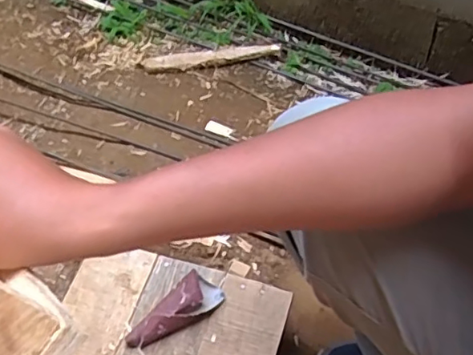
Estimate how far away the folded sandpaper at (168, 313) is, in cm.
65.0
